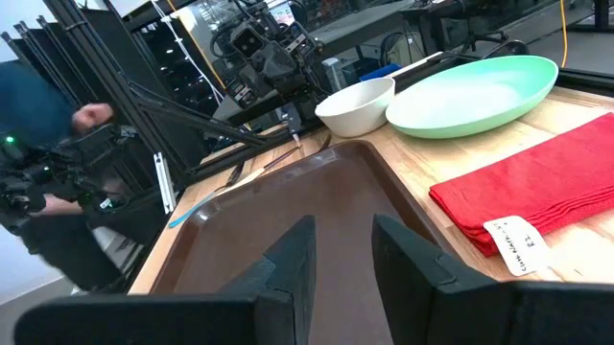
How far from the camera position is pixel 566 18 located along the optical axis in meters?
2.903

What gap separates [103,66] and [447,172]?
2.269ft

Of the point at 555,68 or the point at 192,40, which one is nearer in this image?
the point at 555,68

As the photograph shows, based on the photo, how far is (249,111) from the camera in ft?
3.510

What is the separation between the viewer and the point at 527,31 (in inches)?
118.69

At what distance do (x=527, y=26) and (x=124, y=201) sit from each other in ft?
12.284

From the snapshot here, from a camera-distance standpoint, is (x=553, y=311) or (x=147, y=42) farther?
(x=147, y=42)

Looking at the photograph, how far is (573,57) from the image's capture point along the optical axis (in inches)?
93.49

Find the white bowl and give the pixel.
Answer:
(354, 105)

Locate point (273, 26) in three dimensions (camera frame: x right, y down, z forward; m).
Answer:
(-0.073, -0.275, 0.577)

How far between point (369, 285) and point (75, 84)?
9.357 feet

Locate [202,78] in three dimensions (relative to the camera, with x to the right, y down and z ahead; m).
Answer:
(-1.337, -1.158, 3.756)

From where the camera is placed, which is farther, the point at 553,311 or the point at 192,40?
the point at 192,40

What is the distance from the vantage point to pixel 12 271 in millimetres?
2691

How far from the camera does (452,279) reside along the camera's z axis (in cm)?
6.1

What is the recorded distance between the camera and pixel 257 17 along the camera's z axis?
0.576 meters

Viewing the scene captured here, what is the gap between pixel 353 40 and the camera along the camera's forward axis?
1008 millimetres

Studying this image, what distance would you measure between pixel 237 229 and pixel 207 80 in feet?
12.040
